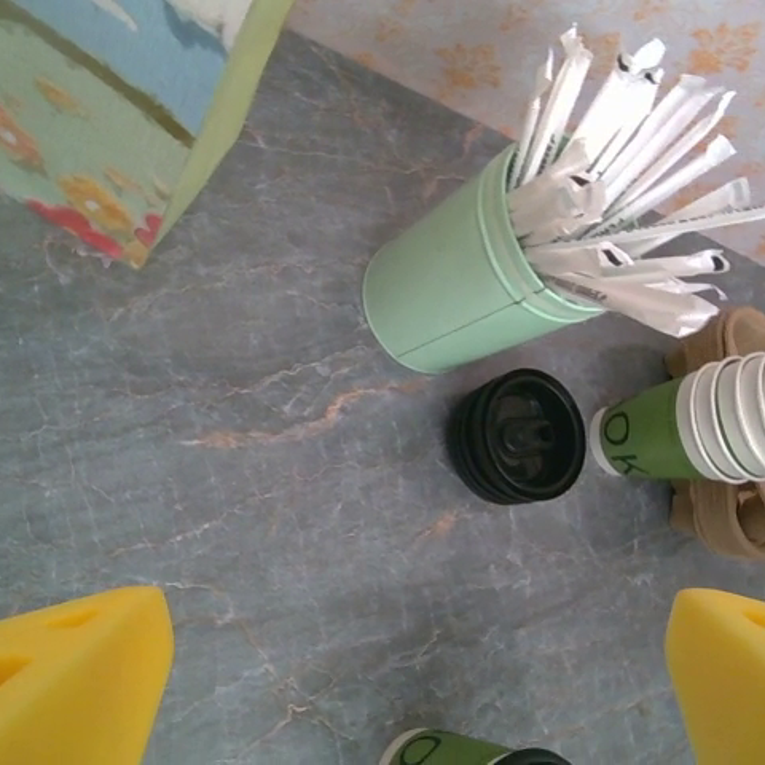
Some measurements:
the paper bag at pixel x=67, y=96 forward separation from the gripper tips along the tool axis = 21.1 cm
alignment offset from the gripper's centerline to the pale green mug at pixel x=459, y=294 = right: 2.3 cm and down: 3.9 cm
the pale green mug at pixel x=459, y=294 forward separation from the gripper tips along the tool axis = 27.9 cm
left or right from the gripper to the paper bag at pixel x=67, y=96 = left
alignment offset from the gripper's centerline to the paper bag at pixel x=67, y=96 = left: 14.6 cm and up: 6.7 cm
